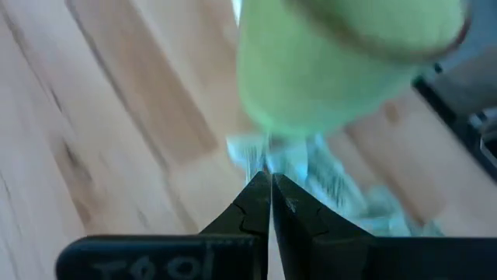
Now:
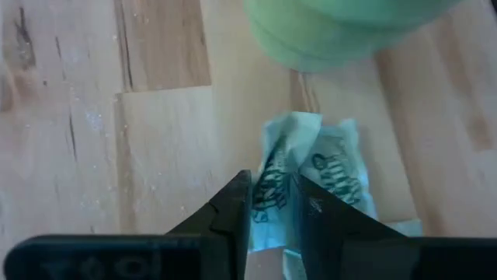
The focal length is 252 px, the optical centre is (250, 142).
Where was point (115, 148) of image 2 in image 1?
[178, 217]
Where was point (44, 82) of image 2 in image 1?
[105, 190]
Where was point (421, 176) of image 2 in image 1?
[372, 155]
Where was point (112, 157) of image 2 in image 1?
[179, 224]
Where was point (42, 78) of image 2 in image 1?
[103, 188]
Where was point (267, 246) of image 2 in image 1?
hidden
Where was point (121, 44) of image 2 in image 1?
[148, 143]
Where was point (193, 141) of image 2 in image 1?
[228, 190]
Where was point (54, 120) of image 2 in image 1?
[126, 215]
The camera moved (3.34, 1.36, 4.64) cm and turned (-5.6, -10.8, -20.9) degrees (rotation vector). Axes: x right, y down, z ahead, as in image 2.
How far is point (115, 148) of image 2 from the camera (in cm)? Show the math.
Same point in image 1: (178, 217)
Lens distortion: small
Corrected for the turn = (178, 217) rotated by (5.6, 10.8, 20.9) degrees = (211, 169)
Shift in x = 211 - 115 = 96 px
Pixels from centre = 211 - 250 = -39 px
Depth = (focal length * move right - pixels from centre * move ahead) / shift = (252 * 3.34 - (-39) * 4.64) / 96 = (841.68 - (-180.96)) / 96 = 1022.64 / 96 = 10.7 cm
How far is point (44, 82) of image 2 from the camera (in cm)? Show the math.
Same point in image 1: (105, 190)
Lens distortion: small
Corrected for the turn = (105, 190) rotated by (5.6, 10.8, 20.9) degrees = (160, 121)
Shift in x = 160 - 44 = 116 px
Pixels from centre = 160 - 250 = -90 px
Depth = (focal length * move right - pixels from centre * move ahead) / shift = (252 * 3.34 - (-90) * 4.64) / 116 = (841.68 - (-417.6)) / 116 = 1259.28 / 116 = 10.9 cm
